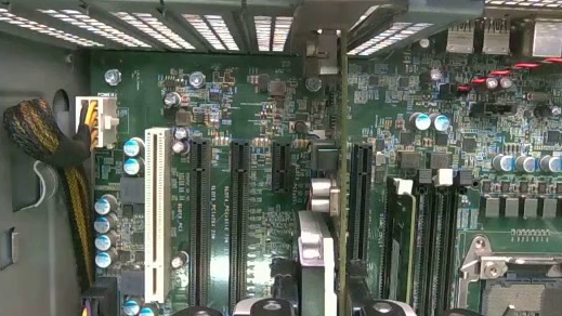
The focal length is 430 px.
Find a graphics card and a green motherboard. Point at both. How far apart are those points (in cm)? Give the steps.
Graphics card: at (314, 287), depth ≈ 13.0 cm
Green motherboard: at (268, 112), depth ≈ 21.9 cm
Gap across the image ≈ 6.2 cm
Depth gap = 21.9 - 13.0 = 8.9 cm
Straight-line distance = √(gap across the image² + depth gap²) = √(6.2² + 8.9²) = 10.8 cm
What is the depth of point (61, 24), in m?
0.141
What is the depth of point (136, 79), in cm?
21.4
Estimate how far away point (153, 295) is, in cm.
21.0
